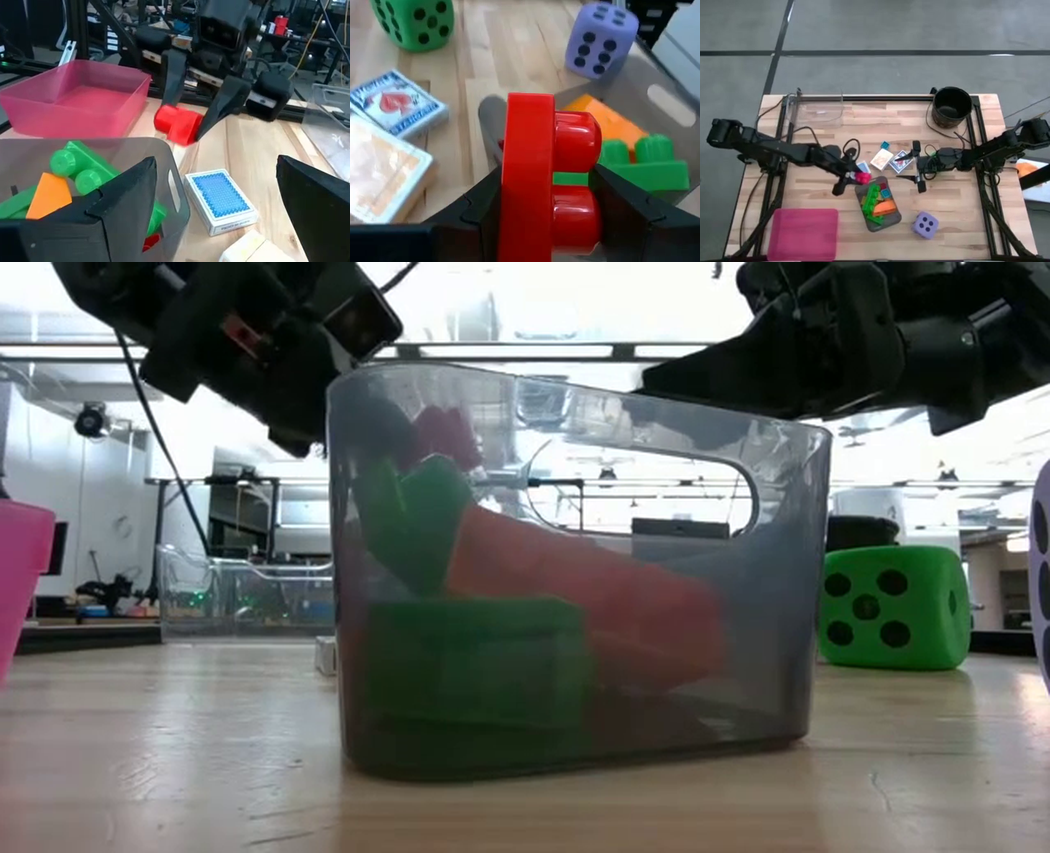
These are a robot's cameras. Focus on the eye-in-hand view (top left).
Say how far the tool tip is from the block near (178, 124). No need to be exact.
0.13 m.
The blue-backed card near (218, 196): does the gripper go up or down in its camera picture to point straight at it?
Down.
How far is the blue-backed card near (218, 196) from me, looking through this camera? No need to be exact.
0.32 m.
